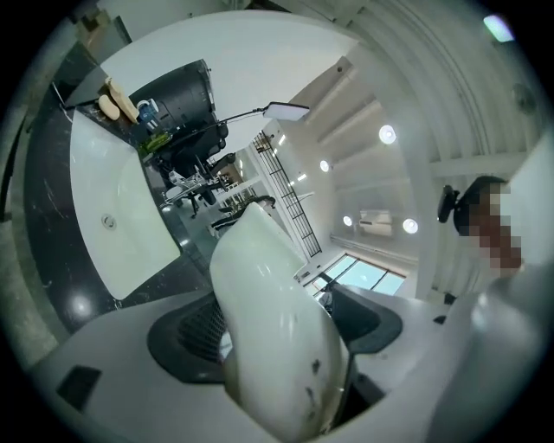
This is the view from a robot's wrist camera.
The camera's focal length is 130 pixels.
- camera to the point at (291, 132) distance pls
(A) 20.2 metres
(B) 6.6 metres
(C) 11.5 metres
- (B) 6.6 metres
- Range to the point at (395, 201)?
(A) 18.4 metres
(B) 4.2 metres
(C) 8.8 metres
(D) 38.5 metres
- (B) 4.2 metres
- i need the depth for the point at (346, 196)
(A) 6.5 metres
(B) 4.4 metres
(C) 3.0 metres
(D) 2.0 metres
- (A) 6.5 metres
